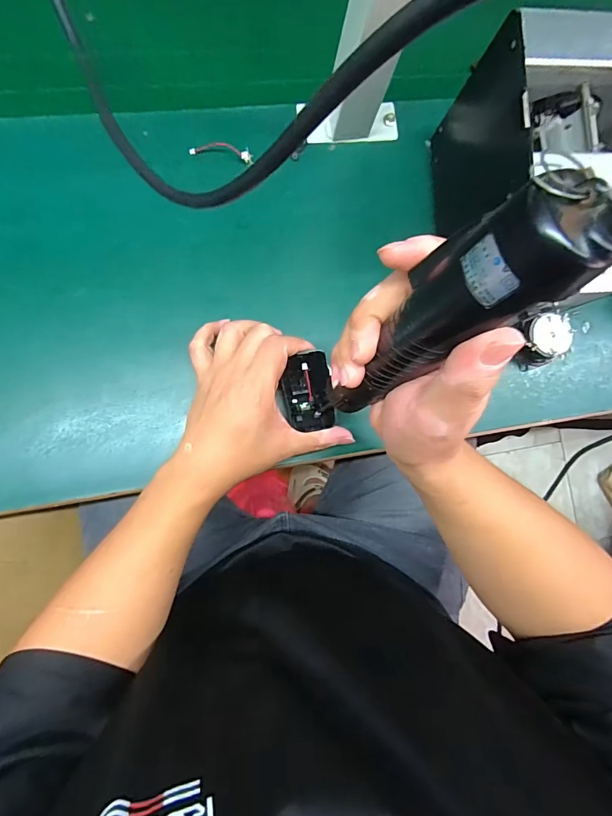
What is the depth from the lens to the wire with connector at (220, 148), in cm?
40.2
